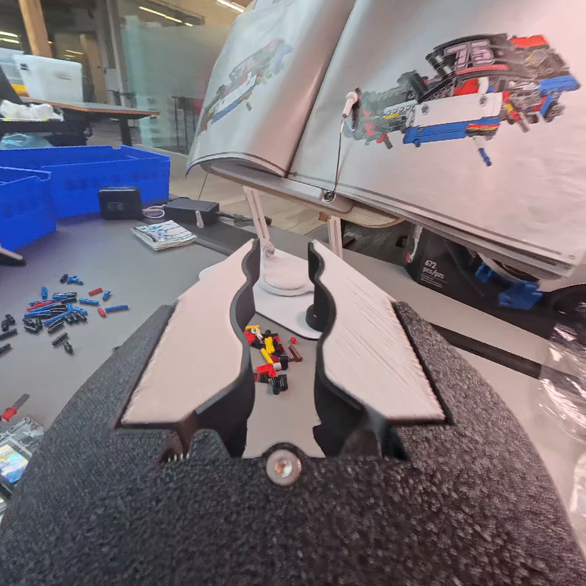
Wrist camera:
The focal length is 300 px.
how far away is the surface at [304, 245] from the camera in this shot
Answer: 587 mm
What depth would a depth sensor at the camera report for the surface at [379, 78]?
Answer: 257 mm
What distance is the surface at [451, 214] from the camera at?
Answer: 240 mm
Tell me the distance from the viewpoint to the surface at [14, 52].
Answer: 3500 mm
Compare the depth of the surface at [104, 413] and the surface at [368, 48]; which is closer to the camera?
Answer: The surface at [104, 413]
